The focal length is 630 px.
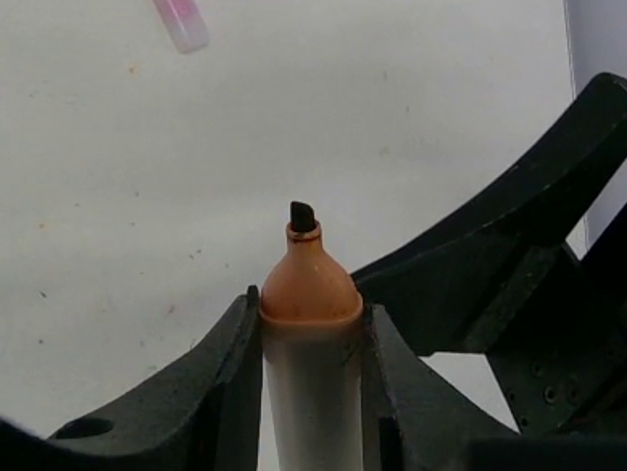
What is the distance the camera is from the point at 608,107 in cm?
16.5

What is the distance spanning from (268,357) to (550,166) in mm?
92

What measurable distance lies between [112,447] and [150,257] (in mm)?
345

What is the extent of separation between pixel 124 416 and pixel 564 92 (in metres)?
0.701

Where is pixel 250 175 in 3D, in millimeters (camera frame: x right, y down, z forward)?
(-43, -42, 442)

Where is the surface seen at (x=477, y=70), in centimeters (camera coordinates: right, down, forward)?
(15.7, -15.7, 59.4)

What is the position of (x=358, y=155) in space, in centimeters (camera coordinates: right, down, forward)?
(3.6, -6.3, 50.2)

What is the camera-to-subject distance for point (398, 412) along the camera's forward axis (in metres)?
0.082

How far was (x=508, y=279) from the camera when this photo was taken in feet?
0.615

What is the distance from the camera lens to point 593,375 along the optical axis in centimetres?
17.2

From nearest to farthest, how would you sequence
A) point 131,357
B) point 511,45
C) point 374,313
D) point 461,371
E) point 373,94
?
point 374,313, point 131,357, point 373,94, point 461,371, point 511,45

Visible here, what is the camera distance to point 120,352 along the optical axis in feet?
1.269

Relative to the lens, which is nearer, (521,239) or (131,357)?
(521,239)

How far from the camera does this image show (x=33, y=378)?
358mm

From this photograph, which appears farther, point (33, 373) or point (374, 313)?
point (33, 373)

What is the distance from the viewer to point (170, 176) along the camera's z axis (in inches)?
16.03

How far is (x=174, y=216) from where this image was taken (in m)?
0.409

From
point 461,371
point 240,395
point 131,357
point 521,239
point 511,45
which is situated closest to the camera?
point 240,395

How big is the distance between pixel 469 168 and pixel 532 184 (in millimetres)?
425

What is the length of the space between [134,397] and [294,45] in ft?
1.345

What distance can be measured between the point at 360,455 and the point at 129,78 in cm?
30.3

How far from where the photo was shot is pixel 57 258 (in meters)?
0.366

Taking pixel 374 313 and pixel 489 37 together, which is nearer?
pixel 374 313
